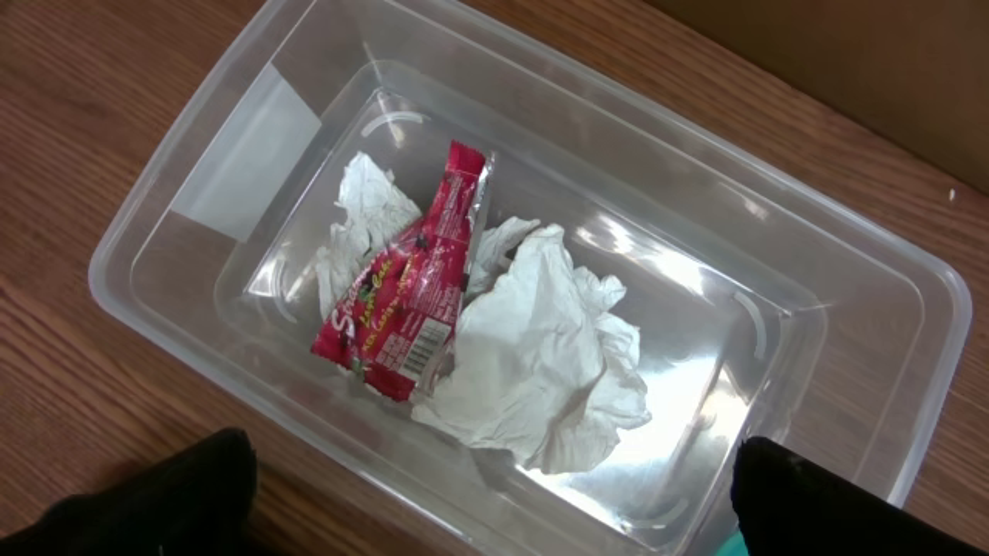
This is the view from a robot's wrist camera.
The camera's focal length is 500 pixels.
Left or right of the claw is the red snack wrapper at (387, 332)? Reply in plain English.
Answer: Confirmed: left.
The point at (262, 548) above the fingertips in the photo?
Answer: No.
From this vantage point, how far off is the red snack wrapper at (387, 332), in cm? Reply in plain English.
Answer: 26.4 centimetres or so.
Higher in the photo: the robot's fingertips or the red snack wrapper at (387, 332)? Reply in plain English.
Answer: The red snack wrapper at (387, 332) is higher in the photo.
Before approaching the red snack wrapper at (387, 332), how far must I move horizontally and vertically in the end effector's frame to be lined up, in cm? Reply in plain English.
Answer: Move the gripper 5.7 centimetres left and 6.9 centimetres down.
